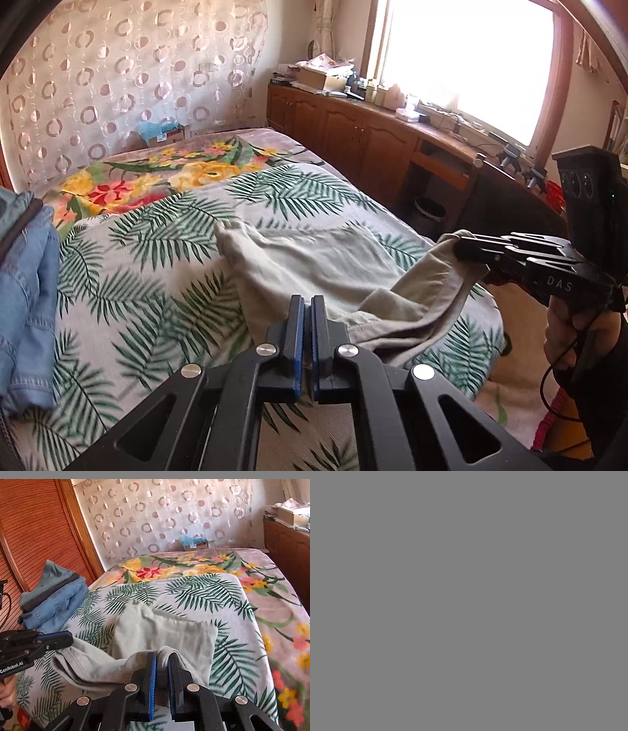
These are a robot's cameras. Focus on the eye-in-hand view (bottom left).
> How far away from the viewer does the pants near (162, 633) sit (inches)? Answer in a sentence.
Along the camera's viewing axis, the pants near (162, 633) is 10.6 inches out.
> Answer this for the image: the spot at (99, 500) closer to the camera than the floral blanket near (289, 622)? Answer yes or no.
No.
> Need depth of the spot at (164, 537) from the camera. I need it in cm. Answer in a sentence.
Relative to the camera, the spot at (164, 537) sits at a depth of 202.9 centimetres.
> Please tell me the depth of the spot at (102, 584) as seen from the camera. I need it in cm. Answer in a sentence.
Along the camera's viewing axis, the spot at (102, 584) is 120.2 centimetres out.
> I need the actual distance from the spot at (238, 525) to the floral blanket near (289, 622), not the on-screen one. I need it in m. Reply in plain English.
Straight-line distance, the spot at (238, 525) to the floral blanket near (289, 622): 1.690 metres.
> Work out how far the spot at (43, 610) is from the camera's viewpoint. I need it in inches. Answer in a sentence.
The depth of the spot at (43, 610) is 14.6 inches.
